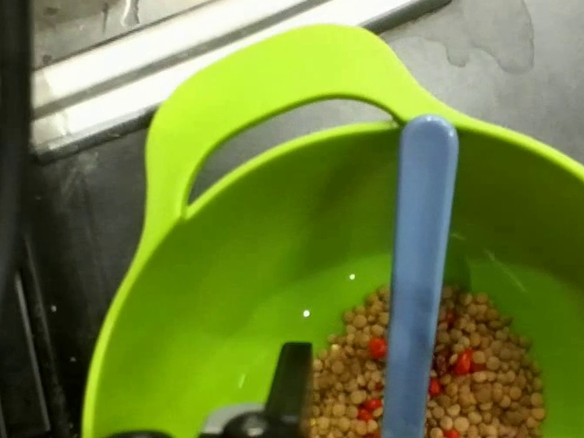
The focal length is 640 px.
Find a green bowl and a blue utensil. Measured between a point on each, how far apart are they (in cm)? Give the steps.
Green bowl: pixel (222, 285), depth ≈ 23.5 cm
Blue utensil: pixel (421, 242), depth ≈ 20.1 cm
Offset across the image ≈ 7.2 cm
Depth offset = 23.5 − 20.1 = 3.4 cm
Straight-line distance = √(offset across the image² + depth offset²) = √(7.2² + 3.4²) = 8.0 cm
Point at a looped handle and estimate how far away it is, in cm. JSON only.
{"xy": [283, 70], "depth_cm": 20.3}
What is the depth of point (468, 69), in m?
0.281
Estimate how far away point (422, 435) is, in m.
0.228
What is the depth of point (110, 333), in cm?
19.5
